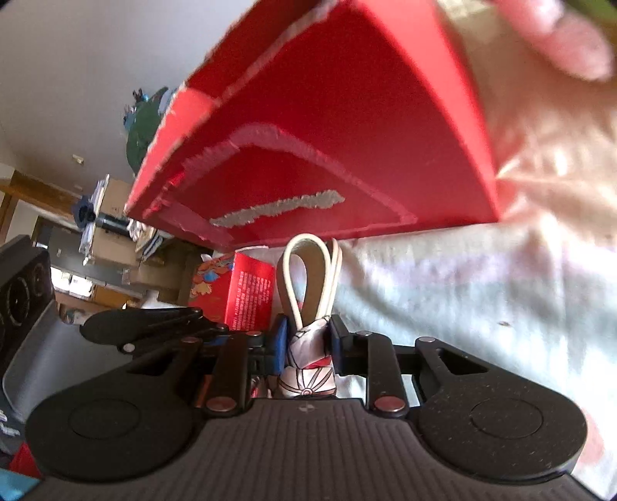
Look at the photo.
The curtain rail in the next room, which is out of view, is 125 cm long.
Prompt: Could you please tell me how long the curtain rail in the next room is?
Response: It is 125 cm long.

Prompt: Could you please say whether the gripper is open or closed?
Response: The gripper is closed around an item.

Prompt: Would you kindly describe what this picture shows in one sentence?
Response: A black two-fingered gripper holds a pale, looped strap-like item over a light, shiny cloth, with a large red box-like object behind it and a cluttered room in the background.

Prompt: Would you say pixel column 290, row 175 lies more than 0.089 meters from where the camera is?
Response: yes

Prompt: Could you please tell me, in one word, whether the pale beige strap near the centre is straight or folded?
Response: Folded

